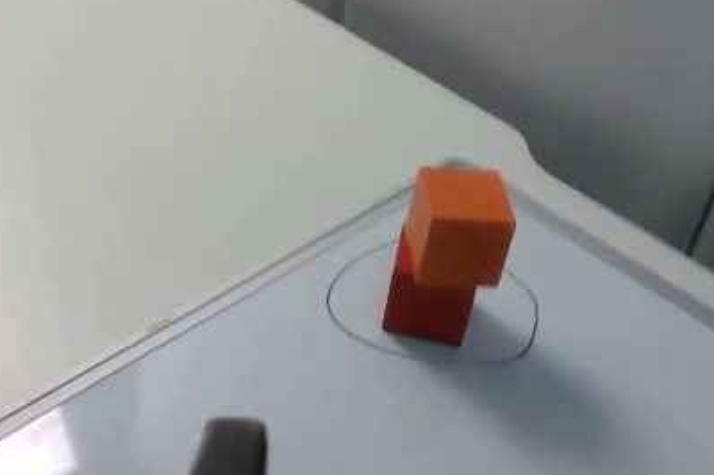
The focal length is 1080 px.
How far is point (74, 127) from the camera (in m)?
0.83
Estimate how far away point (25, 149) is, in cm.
80.4
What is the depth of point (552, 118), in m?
0.91
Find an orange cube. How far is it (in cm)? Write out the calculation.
Position in the image: (463, 220)
Endpoints: (460, 170), (460, 286)
Size in the image = 286 - 170 = 116 px
Real size ≈ 6.7 cm
Depth = focal length * real size / size in the image = 1080 * 6.7 / 116 = 62.4 cm
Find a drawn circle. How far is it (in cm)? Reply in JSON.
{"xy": [506, 313], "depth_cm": 69.6}
